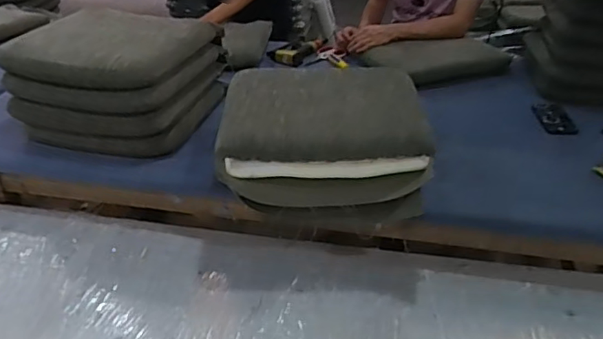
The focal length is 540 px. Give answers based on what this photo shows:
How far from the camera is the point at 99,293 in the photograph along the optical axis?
113.3 cm

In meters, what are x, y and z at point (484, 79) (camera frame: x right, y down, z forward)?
(0.558, -0.274, 1.642)

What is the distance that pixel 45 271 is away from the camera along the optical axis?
1.186m

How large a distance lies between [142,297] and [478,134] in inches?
35.63

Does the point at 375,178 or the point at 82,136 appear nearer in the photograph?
the point at 375,178

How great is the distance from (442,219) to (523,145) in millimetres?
315

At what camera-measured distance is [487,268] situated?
1177mm

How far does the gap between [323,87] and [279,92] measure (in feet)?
0.337

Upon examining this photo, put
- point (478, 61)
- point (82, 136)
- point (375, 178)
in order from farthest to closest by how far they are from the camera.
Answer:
point (478, 61)
point (82, 136)
point (375, 178)

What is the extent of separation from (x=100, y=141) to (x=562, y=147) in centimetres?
114.0

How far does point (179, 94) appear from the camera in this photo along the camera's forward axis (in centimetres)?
132.3

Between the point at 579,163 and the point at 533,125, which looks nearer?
the point at 579,163

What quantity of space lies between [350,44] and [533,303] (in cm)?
107.9

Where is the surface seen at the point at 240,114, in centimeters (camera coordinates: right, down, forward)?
(-12.9, -11.5, 113.5)

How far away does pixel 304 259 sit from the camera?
3.971 ft

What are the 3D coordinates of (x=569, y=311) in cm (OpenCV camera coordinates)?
(53.7, 28.3, 107.6)

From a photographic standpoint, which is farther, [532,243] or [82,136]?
[82,136]

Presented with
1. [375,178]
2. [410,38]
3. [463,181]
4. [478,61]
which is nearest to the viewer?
[375,178]

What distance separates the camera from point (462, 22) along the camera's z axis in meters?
1.860

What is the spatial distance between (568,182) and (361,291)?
1.692 ft

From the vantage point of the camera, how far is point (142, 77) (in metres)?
1.230

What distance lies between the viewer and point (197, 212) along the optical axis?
1.365m

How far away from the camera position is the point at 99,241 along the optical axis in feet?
4.174
